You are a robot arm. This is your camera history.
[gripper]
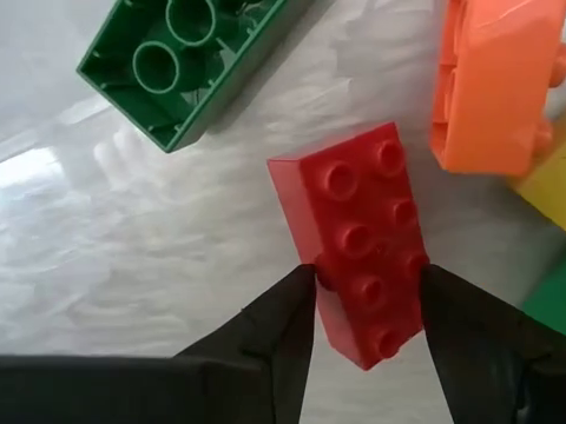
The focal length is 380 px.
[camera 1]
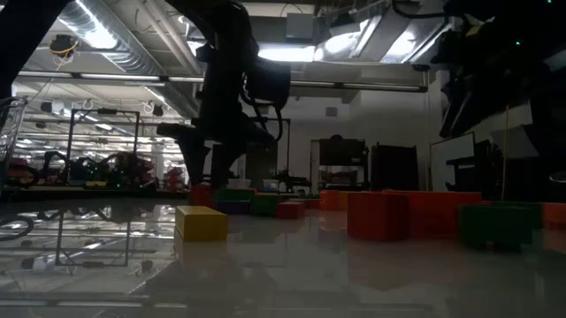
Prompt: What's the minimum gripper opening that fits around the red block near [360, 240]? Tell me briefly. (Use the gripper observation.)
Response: Roughly 1.2 inches.

